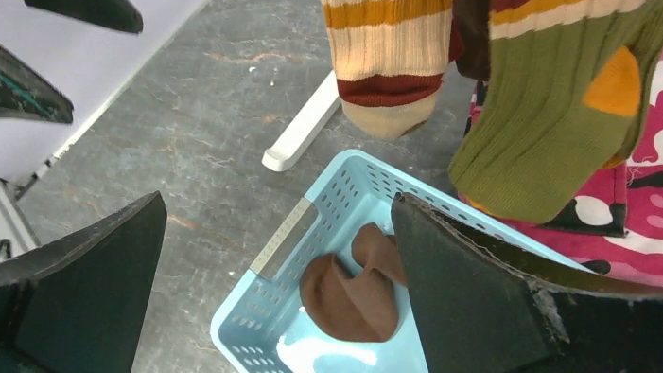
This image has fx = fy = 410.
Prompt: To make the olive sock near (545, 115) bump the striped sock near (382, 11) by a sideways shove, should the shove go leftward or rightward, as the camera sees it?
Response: leftward

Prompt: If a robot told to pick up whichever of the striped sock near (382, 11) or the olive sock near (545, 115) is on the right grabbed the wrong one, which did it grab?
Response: the striped sock

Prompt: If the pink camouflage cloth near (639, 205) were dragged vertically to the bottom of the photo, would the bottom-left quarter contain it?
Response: no

